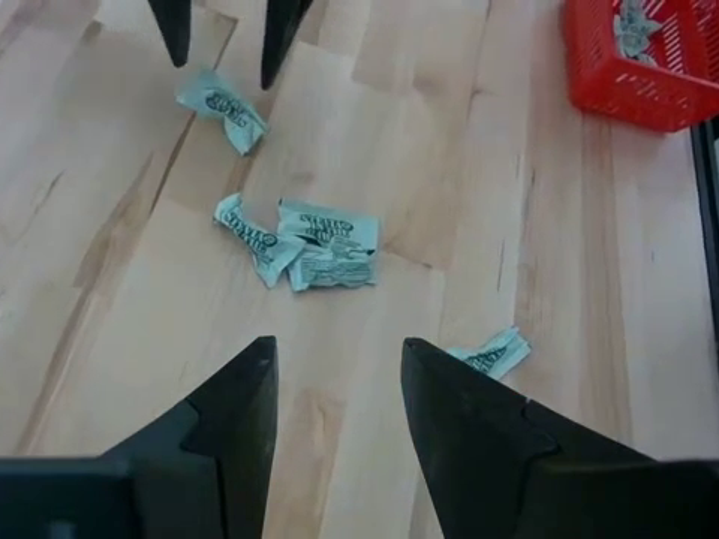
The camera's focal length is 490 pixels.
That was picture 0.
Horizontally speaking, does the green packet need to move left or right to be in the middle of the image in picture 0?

right

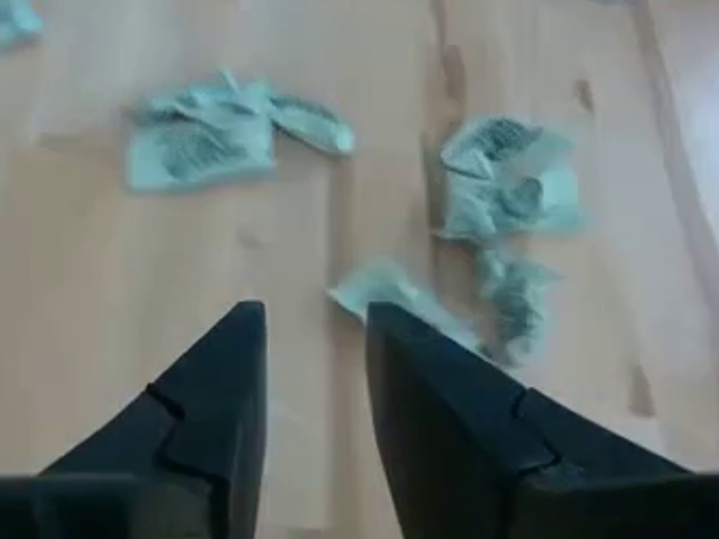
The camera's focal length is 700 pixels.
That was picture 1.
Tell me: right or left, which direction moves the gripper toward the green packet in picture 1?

left

